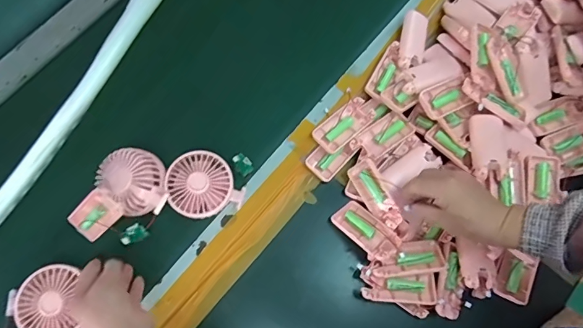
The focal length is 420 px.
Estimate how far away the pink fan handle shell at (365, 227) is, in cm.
57.2
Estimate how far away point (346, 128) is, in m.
0.60
